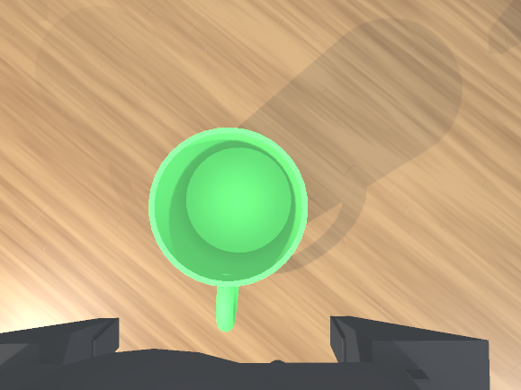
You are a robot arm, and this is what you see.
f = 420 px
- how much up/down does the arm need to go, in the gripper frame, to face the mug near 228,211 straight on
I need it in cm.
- About 3 centimeters up.
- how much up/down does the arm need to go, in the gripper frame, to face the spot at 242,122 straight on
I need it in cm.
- About 10 centimeters up.
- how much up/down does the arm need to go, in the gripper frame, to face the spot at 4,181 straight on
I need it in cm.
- About 6 centimeters up.
